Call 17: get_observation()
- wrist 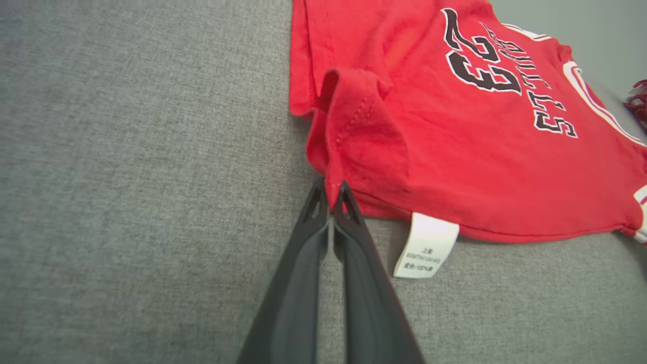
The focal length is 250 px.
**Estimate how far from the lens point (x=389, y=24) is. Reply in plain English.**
0.187 m.

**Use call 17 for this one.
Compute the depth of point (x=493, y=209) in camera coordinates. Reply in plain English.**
About 0.140 m from the camera.

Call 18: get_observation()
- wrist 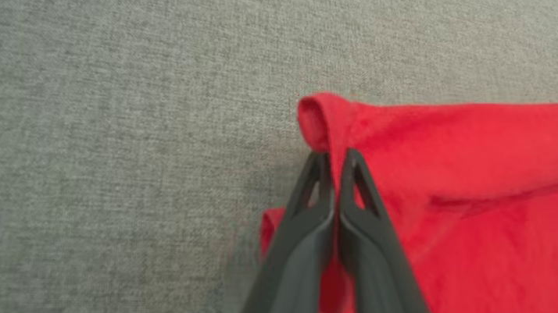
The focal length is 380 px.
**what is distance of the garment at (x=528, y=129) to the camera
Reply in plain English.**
That's 0.156 m.

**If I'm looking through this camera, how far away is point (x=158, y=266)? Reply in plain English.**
0.115 m or so.

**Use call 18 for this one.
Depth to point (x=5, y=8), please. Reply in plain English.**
0.130 m.

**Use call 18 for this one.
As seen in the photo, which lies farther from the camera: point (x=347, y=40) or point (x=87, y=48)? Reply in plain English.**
Point (x=347, y=40) sits farther back.

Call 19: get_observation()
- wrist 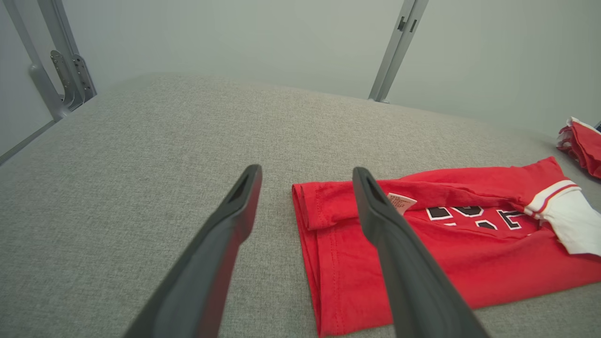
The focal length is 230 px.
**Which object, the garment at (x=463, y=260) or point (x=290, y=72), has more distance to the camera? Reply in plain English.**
The farther one is point (x=290, y=72).

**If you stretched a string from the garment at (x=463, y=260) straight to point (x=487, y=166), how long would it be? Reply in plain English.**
approx 0.200 m

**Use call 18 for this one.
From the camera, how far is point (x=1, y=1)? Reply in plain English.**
0.131 m, roughly.

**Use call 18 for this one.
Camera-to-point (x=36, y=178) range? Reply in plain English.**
Its depth is about 0.114 m.

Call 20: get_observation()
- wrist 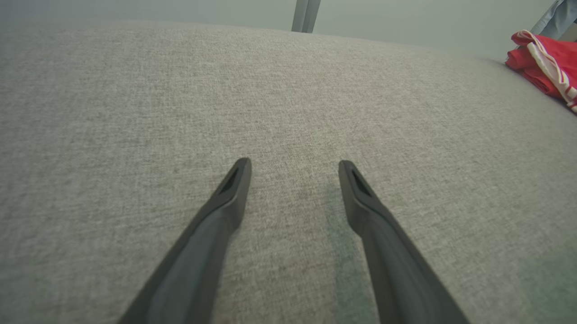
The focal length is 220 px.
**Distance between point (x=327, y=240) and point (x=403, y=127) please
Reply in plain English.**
About 0.104 m, straight-line.

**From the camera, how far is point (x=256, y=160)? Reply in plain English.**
About 0.110 m from the camera.

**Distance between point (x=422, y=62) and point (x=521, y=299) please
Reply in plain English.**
They're about 0.245 m apart.

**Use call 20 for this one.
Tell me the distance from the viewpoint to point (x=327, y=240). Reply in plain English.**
The depth is 0.091 m.

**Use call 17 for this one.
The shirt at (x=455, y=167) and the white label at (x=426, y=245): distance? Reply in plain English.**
approx 0.063 m

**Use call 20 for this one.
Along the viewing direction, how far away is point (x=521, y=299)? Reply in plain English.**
Roughly 0.090 m.

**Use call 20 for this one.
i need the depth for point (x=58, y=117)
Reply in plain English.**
It's roughly 0.105 m from the lens.

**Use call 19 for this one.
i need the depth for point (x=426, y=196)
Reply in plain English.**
About 0.236 m.

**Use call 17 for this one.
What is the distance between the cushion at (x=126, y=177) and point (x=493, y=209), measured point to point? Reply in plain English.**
0.182 m

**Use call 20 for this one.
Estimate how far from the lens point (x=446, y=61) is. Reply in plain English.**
Roughly 0.284 m from the viewpoint.

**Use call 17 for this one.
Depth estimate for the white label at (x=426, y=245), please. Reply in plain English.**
Somewhere near 0.115 m.

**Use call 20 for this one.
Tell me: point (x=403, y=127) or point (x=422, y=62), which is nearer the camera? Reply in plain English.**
Point (x=403, y=127) is nearer the lens.

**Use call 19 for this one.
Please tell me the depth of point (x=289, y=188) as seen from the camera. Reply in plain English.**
Maybe 0.239 m.

